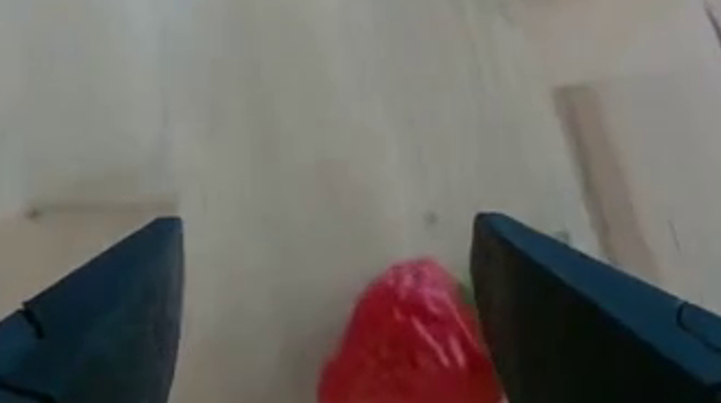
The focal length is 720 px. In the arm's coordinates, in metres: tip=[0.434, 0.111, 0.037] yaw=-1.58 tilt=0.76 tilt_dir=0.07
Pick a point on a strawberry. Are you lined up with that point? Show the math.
Strawberry: at (413, 351)
Where the gripper would land if it went straight down: (343, 299)
Offset right in the image ≈ 0.012 m
Offset up in the image ≈ -0.012 m
Image right, in the arm's axes = (cos(yaw), sin(yaw)) = (cos(-1.58), sin(-1.58)) = (-0.009, -1.000)
Image up, in the arm's axes = (-sin(yaw), cos(yaw)) = (1.000, -0.009)
Move = offset right × image right + offset up × image up = 0.012 × (-0.009, -1.000) + (-0.012) × (1.000, -0.009) = (-0.012, -0.012) m
New position = tip + move = (0.434, 0.111) + (-0.012, -0.012) = (0.422, 0.099) m
Distance to move = √((-0.012)² + (-0.012)²) = 0.017 m
Lined up (within 0.02 m)? 0.017 < 0.02, so yes
